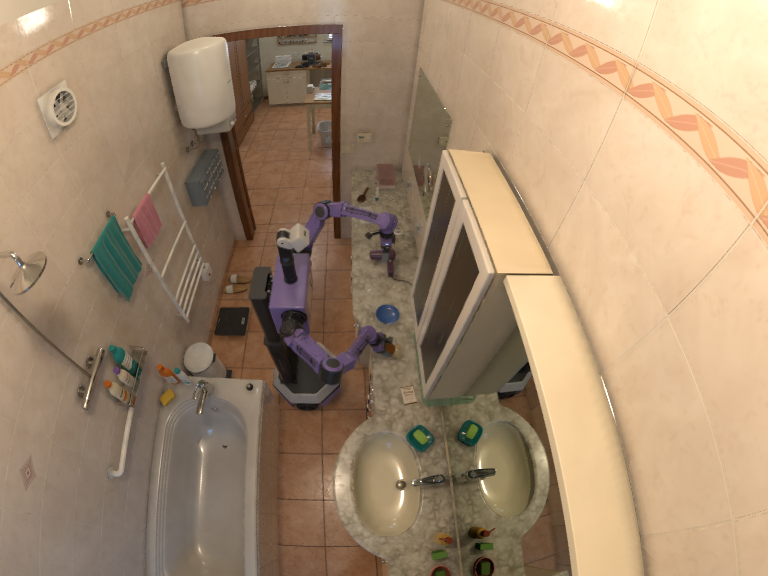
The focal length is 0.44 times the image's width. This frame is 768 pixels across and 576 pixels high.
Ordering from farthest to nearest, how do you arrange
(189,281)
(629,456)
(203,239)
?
(203,239)
(189,281)
(629,456)

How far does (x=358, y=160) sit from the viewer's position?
283.6 cm

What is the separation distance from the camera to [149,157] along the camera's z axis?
5.410 feet

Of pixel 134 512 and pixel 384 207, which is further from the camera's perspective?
pixel 384 207

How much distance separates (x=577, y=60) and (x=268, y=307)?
1563mm

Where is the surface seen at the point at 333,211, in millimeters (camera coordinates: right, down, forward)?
(-241, -366, 1586)

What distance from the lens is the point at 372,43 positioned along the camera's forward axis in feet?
6.598

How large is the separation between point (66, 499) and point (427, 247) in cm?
190.9

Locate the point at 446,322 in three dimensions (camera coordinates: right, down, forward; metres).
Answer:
(0.193, 0.107, 1.036)

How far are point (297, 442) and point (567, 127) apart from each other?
96.67 inches

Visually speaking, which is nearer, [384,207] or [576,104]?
[576,104]

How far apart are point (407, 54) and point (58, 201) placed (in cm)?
236.3

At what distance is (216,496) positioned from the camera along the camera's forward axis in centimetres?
181.8

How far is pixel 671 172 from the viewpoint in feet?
1.213

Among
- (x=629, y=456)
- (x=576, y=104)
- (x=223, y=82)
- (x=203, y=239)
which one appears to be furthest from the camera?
(x=203, y=239)

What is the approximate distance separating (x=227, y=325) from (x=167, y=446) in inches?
51.00

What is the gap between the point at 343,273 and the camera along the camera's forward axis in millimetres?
3279

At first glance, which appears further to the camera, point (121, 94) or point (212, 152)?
point (212, 152)

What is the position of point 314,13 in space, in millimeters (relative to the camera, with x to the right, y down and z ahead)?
(-481, -1901, 1783)

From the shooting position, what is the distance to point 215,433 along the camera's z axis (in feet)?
6.812

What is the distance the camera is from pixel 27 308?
0.777 meters

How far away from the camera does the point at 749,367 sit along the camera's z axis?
0.239 metres

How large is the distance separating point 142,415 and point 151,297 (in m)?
0.733
